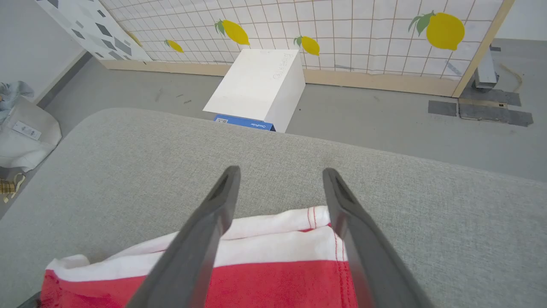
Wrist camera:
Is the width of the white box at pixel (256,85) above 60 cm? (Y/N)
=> N
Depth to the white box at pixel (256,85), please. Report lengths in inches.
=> About 25.1 in
